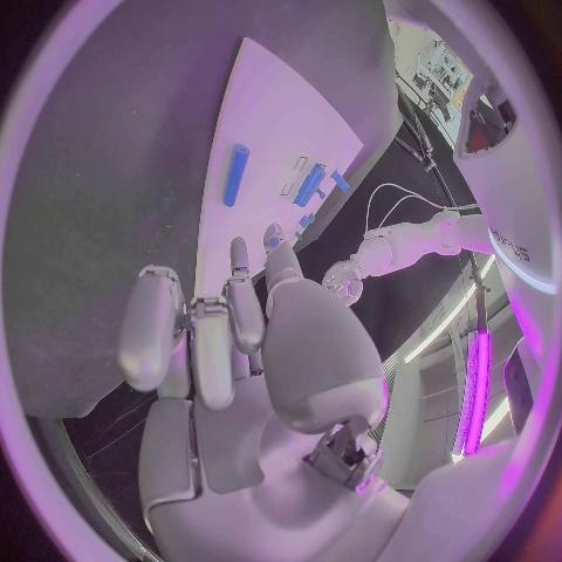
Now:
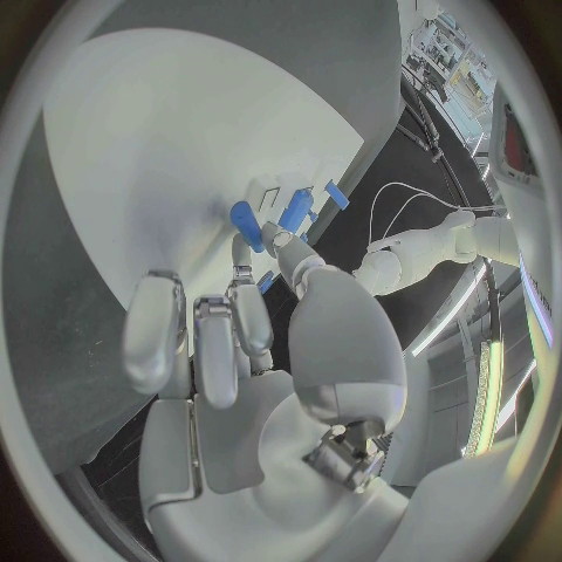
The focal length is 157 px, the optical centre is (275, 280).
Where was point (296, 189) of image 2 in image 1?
[316, 162]
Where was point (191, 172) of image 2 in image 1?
[271, 131]
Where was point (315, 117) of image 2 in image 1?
[330, 120]
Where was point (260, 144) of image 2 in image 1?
[301, 129]
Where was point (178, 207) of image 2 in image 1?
[259, 147]
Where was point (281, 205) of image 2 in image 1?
[305, 173]
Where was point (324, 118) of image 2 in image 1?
[335, 122]
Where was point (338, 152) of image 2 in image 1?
[343, 149]
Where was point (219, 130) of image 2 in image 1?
[288, 115]
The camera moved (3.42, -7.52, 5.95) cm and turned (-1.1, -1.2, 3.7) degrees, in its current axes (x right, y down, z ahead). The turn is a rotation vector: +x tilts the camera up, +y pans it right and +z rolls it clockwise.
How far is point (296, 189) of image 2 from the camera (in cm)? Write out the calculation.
Match in image 1: (316, 162)
Lens distortion: too large to triangulate
Depth by eye: about 13.3 cm
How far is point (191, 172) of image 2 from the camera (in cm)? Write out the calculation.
Match in image 1: (271, 131)
Lens distortion: too large to triangulate
Depth by eye: about 6.7 cm
